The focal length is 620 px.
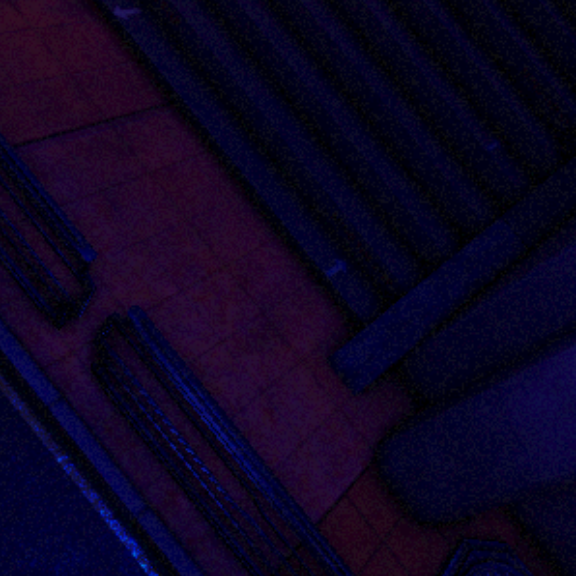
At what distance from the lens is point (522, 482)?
562 centimetres

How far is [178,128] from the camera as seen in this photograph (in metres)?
8.01

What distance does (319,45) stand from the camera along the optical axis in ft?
28.4

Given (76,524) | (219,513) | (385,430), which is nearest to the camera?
(76,524)

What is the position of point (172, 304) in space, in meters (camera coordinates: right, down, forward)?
(-1.21, 0.20, 6.63)

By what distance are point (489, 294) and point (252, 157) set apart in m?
3.53

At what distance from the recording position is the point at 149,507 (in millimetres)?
5419

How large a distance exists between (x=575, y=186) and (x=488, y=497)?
177 inches

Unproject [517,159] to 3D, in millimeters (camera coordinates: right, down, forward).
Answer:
(3221, -1763, 8738)

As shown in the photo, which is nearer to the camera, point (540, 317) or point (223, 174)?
point (540, 317)

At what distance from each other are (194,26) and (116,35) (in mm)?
994

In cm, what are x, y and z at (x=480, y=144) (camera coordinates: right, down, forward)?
(259, -190, 841)

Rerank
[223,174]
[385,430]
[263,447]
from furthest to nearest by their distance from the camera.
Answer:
[223,174], [385,430], [263,447]

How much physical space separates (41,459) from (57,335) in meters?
1.14

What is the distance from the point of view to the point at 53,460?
541cm

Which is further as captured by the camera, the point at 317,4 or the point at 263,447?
the point at 317,4

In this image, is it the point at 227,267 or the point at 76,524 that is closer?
the point at 76,524

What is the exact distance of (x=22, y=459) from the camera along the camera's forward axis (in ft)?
17.4

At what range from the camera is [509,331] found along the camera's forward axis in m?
6.58

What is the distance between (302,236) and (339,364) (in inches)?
68.2

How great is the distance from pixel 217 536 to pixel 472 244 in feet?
15.5

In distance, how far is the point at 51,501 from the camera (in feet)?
17.2

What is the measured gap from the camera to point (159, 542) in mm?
5295
